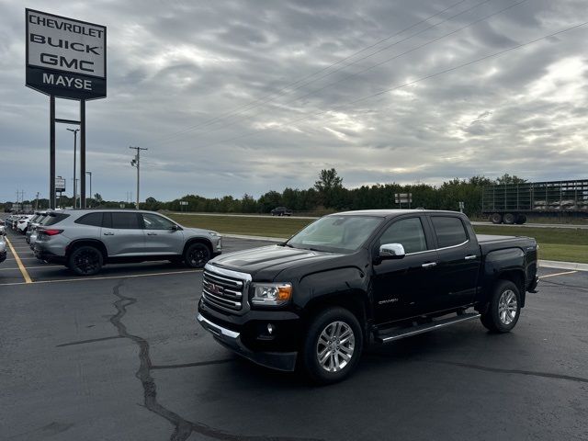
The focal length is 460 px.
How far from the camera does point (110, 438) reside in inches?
138

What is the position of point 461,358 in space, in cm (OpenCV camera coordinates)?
(201, 165, 547)

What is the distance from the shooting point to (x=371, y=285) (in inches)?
198

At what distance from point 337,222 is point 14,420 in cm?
403

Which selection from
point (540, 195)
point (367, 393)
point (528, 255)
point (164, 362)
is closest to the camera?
point (367, 393)

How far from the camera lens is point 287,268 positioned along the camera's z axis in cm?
455

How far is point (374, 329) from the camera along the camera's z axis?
506 centimetres

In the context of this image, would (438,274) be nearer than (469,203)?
Yes

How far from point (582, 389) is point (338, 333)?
249 centimetres

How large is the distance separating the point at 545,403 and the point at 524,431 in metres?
0.70

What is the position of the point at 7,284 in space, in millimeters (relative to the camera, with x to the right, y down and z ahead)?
(-6715, 1498, 10727)

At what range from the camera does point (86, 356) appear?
17.9ft

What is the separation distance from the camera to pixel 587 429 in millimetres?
3727

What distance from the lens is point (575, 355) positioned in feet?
18.5

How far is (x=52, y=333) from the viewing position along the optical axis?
650 cm

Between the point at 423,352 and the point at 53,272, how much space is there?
1100 centimetres

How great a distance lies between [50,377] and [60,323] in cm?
246

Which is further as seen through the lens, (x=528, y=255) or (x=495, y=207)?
(x=495, y=207)

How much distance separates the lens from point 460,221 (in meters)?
6.41

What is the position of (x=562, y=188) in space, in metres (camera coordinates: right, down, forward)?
(22.67, -2.67, 38.56)

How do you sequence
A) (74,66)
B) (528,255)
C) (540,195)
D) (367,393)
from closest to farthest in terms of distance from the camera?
(367,393)
(528,255)
(74,66)
(540,195)

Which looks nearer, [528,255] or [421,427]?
[421,427]

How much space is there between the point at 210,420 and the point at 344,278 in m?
1.87
